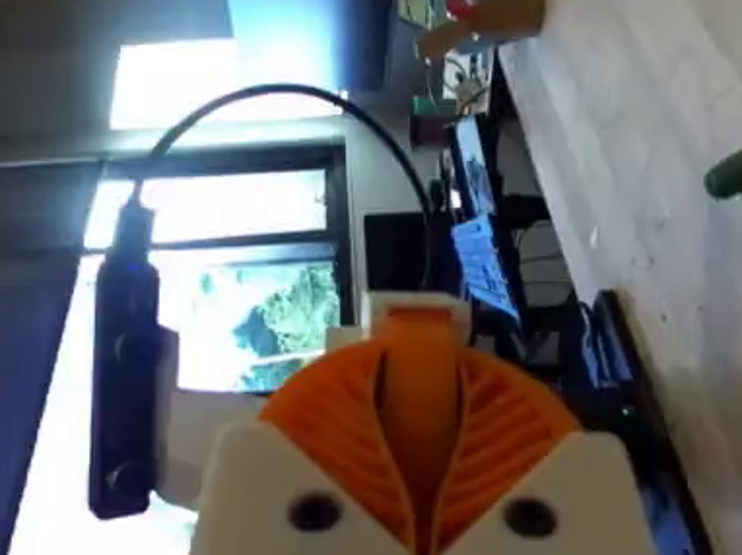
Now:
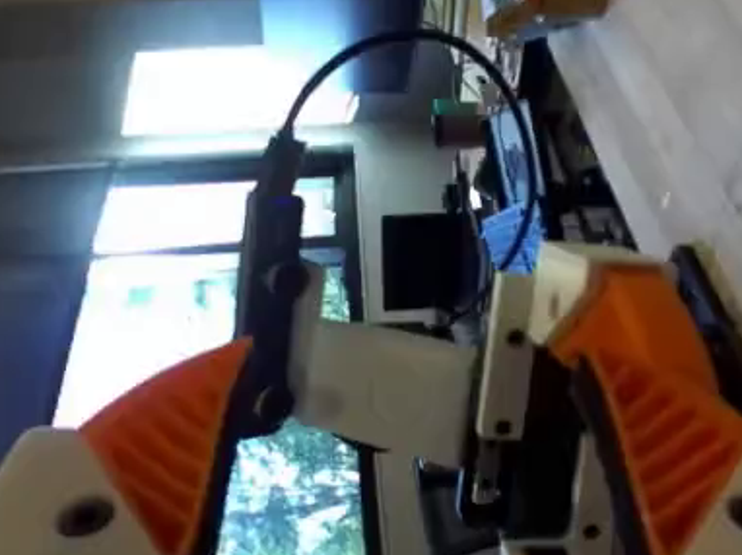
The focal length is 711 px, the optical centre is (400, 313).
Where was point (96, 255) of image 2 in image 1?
[86, 250]
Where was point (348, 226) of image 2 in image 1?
[339, 219]
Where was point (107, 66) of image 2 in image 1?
[94, 62]
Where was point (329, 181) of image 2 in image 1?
[320, 173]
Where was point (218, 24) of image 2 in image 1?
[209, 14]
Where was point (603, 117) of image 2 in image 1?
[543, 139]
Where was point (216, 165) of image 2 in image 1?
[210, 158]
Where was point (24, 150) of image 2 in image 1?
[13, 145]
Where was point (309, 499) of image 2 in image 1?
hidden
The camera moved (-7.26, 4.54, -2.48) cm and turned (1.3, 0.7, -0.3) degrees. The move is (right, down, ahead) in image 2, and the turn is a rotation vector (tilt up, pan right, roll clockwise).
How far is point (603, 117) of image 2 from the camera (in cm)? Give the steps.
Match in image 1: (543, 139)
Lens distortion: small
With the camera's turn undone = (543, 139) rotated by (-1.3, -0.7, 0.3) degrees = (534, 157)
Disparity in x = 534 - 603 = -69 px
Pixels from centre = 534 - 400 = 134 px
Depth = (focal length * move right - pixels from centre * move ahead) / disparity = (711 * (-7.26) - 134 * (-2.48)) / (-69) = (-5161.86 - (-332.32)) / (-69) = -4829.54 / (-69) = 70.0 cm
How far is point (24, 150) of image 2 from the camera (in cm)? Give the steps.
Match in image 1: (13, 145)
Lens distortion: small
With the camera's turn undone = (13, 145) rotated by (-1.3, -0.7, 0.3) degrees = (5, 159)
Disparity in x = 5 - 24 = -19 px
Pixels from centre = 5 - 400 = -395 px
Depth = (focal length * move right - pixels from centre * move ahead) / disparity = (711 * (-7.26) - (-395) * (-2.48)) / (-19) = (-5161.86 - 979.6) / (-19) = -6141.46 / (-19) = 323.2 cm
